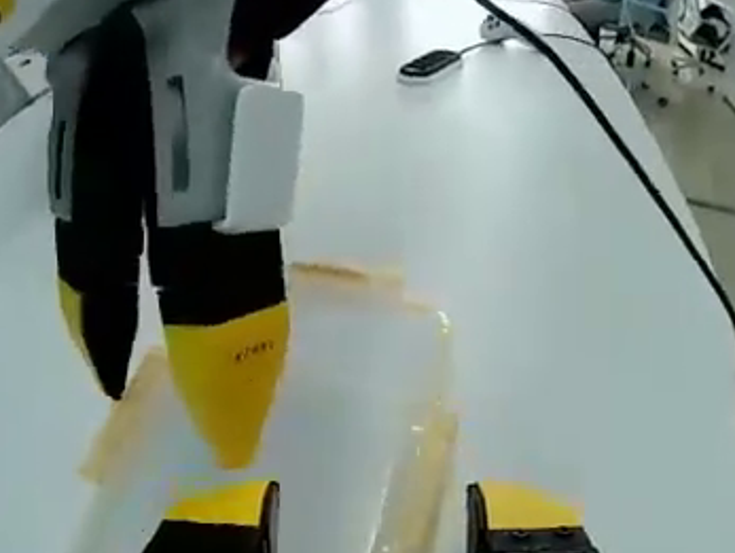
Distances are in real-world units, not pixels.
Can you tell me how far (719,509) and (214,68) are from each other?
0.912 ft

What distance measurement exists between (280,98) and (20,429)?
10.97 inches

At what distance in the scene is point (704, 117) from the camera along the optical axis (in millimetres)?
2262

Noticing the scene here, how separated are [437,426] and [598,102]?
469 mm

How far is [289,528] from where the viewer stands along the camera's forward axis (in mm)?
181

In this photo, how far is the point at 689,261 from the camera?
0.277 meters

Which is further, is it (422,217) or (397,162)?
(397,162)

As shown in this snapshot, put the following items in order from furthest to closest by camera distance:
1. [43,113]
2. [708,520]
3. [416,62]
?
1. [43,113]
2. [416,62]
3. [708,520]

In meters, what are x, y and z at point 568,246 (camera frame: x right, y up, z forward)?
(0.144, 0.021, 0.298)

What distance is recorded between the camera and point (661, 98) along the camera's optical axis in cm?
238.4

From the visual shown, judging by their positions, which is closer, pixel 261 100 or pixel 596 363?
pixel 261 100

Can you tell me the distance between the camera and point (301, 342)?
259 mm

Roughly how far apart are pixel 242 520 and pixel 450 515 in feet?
0.428

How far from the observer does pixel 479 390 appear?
22.6 cm

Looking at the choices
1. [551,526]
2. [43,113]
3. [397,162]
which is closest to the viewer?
[551,526]

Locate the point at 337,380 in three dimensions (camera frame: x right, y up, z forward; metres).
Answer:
(-0.016, -0.056, 0.238)

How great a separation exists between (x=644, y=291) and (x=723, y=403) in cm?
9.7

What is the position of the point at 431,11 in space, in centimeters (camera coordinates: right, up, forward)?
(14.0, 59.3, 87.3)

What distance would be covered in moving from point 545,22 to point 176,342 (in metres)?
0.980

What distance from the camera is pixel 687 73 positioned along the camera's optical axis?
8.869 feet

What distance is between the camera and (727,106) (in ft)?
7.903

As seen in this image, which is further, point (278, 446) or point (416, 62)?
point (416, 62)

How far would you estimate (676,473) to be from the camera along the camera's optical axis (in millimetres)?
173
